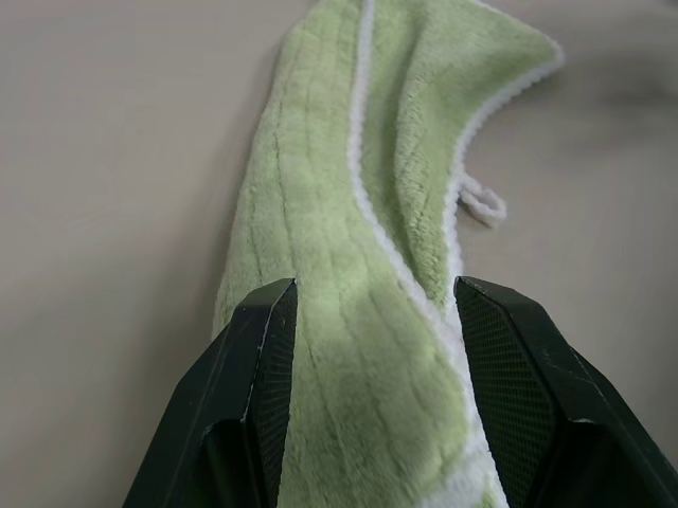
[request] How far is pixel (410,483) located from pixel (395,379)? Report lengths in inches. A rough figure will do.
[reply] Looks like 1 inch.
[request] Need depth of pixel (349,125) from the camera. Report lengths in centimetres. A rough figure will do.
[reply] It's 22 centimetres away.
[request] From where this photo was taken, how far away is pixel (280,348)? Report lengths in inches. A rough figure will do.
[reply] Looks like 3 inches.
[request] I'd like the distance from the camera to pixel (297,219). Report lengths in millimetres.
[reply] Pixel (297,219) sits about 151 millimetres away.
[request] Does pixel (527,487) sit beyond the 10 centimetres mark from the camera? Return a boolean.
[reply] False
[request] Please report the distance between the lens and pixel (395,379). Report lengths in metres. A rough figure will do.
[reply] That's 0.11 metres.
